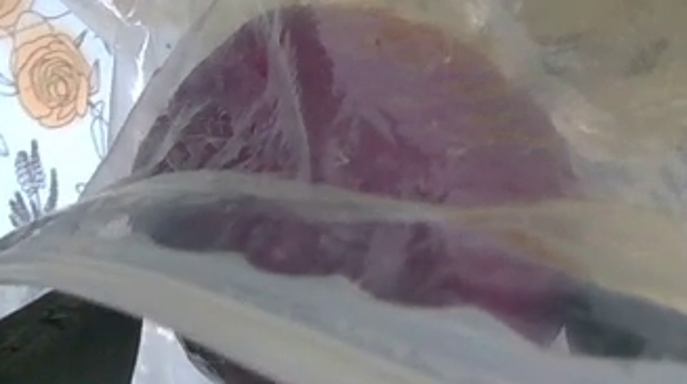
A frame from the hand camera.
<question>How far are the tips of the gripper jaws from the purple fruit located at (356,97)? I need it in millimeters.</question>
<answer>Approximately 33 mm.</answer>
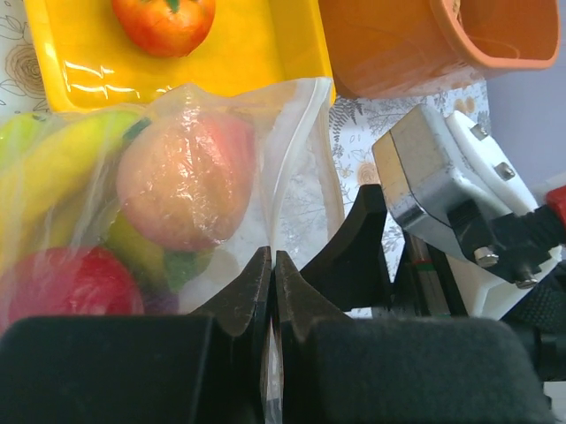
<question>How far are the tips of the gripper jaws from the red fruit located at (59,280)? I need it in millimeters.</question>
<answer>Approximately 123 mm.</answer>
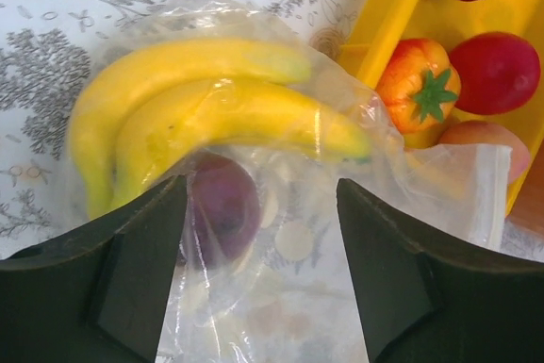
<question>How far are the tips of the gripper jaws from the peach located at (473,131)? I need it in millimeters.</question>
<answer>Approximately 280 mm.</answer>
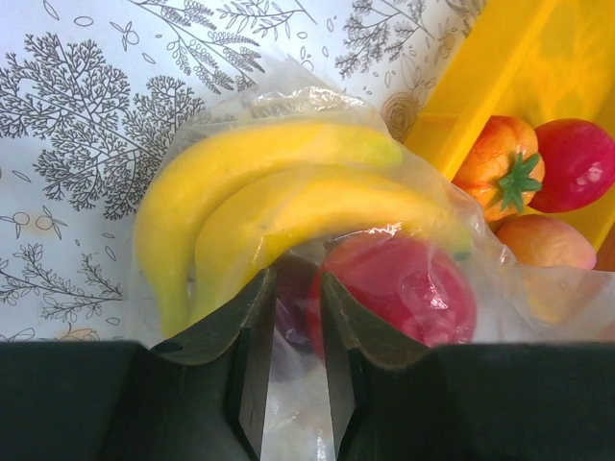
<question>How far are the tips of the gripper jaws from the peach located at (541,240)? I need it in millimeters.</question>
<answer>Approximately 266 mm.</answer>
